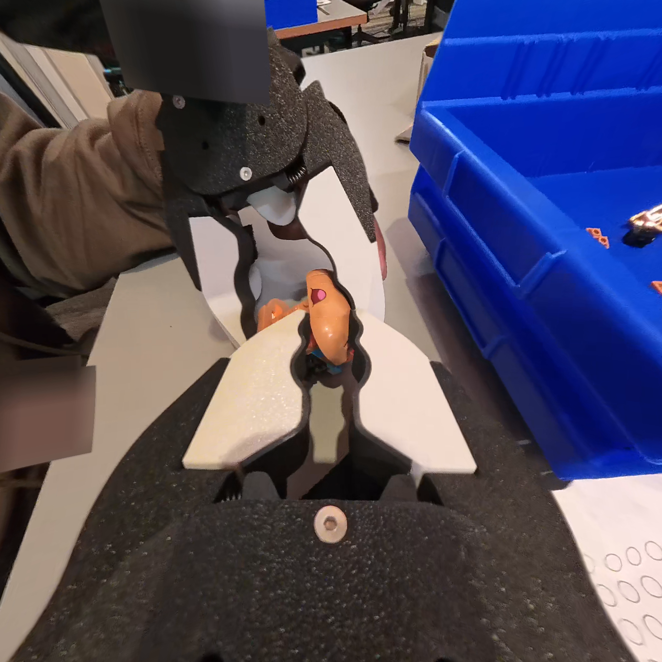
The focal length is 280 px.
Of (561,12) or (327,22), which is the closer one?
(561,12)

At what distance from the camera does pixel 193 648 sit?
3.7 cm

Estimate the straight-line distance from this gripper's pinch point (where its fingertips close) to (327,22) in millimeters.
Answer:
1959

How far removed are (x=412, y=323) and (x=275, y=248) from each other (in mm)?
151

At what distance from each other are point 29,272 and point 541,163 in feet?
1.594

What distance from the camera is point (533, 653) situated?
0.038m

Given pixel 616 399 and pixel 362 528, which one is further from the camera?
pixel 616 399

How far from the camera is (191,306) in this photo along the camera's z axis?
0.777 feet

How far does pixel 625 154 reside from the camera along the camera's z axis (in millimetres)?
212

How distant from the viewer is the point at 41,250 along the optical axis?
0.881 feet

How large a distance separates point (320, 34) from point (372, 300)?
2.023 m

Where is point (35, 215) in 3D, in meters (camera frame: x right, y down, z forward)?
(-0.269, -0.105, 0.252)

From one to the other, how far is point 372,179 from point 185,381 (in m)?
0.291

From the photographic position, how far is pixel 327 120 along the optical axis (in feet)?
0.407

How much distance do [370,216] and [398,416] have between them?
0.098 metres

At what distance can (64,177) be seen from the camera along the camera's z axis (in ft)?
0.783

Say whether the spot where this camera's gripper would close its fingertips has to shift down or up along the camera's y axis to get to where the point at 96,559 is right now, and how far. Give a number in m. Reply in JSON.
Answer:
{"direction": "down", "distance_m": 0.048}

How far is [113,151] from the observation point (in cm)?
22.9

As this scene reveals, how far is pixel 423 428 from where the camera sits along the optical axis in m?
0.072

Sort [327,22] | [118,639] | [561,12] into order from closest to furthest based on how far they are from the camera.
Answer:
[118,639]
[561,12]
[327,22]

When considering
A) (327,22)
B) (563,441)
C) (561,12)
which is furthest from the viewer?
(327,22)

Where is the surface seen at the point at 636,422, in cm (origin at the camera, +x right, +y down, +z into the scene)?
(8.6, 2.6, 7.8)

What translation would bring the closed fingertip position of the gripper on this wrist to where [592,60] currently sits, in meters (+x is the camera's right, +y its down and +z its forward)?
(0.155, -0.151, 0.020)

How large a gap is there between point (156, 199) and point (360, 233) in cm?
21.1

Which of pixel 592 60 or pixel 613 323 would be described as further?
pixel 592 60

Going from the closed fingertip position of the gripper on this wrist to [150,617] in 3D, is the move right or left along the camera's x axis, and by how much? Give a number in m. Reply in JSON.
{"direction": "left", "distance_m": 0.025}

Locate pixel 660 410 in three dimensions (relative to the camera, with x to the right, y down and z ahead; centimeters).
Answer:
(8.6, 2.1, 7.2)
